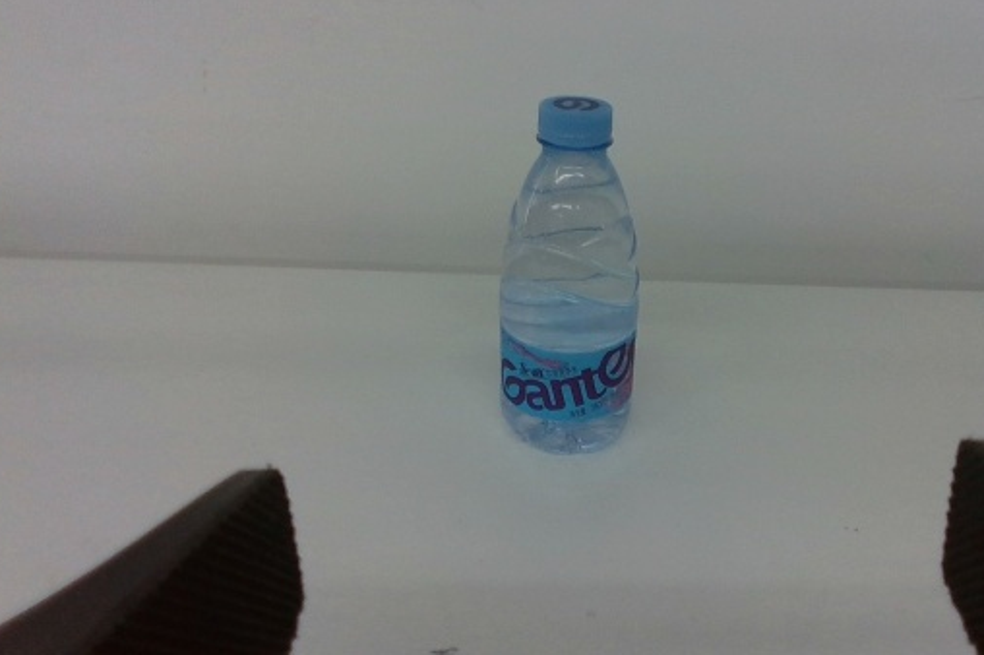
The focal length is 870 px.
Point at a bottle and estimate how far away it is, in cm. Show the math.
Location: (572, 270)
Opposite edges: (502, 274), (638, 274)
Size in the image = 638 - 502 = 136 px
True size: about 6.3 cm
Distance from the camera = focal length * true size / size in the image = 870 * 6.3 / 136 = 40.3 cm
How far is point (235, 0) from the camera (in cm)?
57.2
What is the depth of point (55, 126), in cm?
60.9
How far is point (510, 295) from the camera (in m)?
0.40
